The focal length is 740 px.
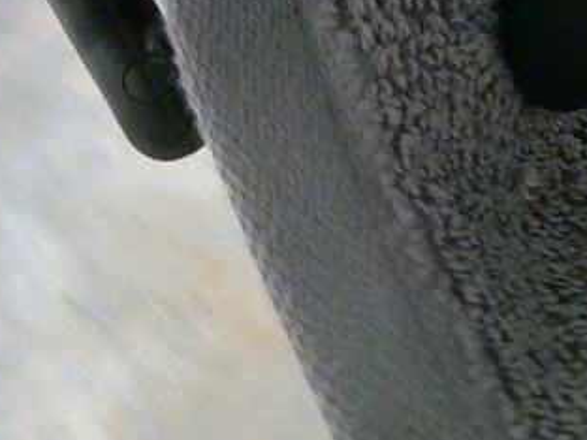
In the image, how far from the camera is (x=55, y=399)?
63.8cm

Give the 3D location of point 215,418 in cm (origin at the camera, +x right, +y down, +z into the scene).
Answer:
(-5.7, 14.8, 58.1)

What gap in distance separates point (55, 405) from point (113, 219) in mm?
168

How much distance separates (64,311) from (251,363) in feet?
0.62

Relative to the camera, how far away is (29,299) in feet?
2.28

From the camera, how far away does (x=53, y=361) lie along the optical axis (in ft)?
2.15

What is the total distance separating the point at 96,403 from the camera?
0.62 m

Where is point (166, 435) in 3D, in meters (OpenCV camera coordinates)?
(-0.094, 0.161, 0.588)

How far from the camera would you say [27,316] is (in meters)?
0.69

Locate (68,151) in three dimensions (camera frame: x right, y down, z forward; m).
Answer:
(-0.225, -0.071, 0.766)

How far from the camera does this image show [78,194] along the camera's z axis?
73.4cm

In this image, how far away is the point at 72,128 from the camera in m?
0.78

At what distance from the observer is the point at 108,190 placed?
724 mm

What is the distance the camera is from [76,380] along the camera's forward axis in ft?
2.10

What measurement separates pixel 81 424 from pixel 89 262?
5.67 inches
